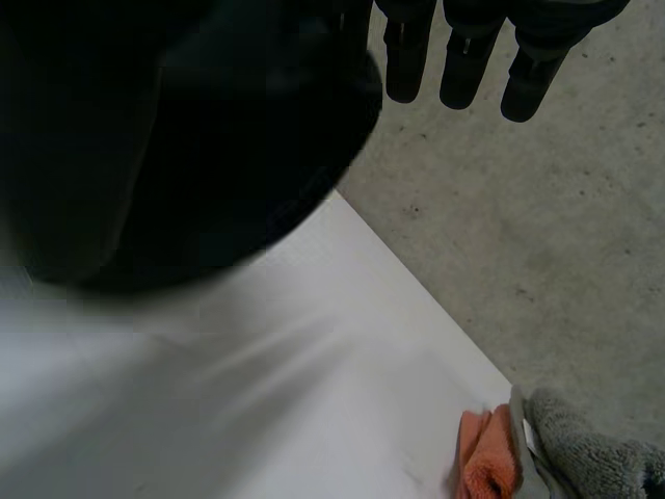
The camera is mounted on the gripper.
Prompt: Tell me how far into the scene the spot at pixel x=541, y=429 sits, measured from the camera.
[1] 0.307 metres
[2] 0.669 metres
[3] 0.140 metres
Response: 1

Prompt: Tell me how far into the scene the spot at pixel x=193, y=293 sits, measured from the camera.
[1] 0.274 metres
[2] 0.163 metres
Response: 1

Prompt: Tell me how far into the scene the spot at pixel x=399, y=431 sits, measured from the camera.
[1] 0.322 metres
[2] 0.578 metres
Response: 1

Prompt: Tell me how far into the scene the spot at pixel x=637, y=204 sits, measured from the camera.
[1] 0.543 metres
[2] 0.342 metres
[3] 0.135 metres
[4] 0.215 metres
Response: 1

Prompt: Tell me how far into the scene the spot at pixel x=616, y=358 sits, measured from the camera.
[1] 1.192 metres
[2] 0.568 metres
Response: 2

Prompt: Tell me how far into the scene the spot at pixel x=240, y=270 sits, measured from the camera.
[1] 0.529 metres
[2] 0.331 metres
[3] 0.844 metres
Response: 2

Prompt: What depth does the camera see the spot at pixel x=578, y=216 at?
[1] 0.154 metres
[2] 0.297 metres
[3] 0.573 metres
[4] 0.080 metres
Response: 3

Prompt: Give the 3D distance separating the spot at pixel x=616, y=358 and the spot at pixel x=637, y=204.
[1] 0.046 metres
[2] 0.215 metres
[3] 0.466 metres
[4] 0.099 metres
Response: 2

